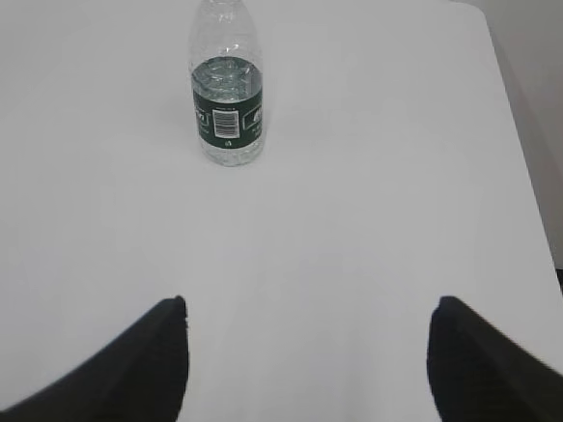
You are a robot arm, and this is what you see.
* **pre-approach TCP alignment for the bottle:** 59 mm to the left, 10 mm up
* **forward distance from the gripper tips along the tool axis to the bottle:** 287 mm
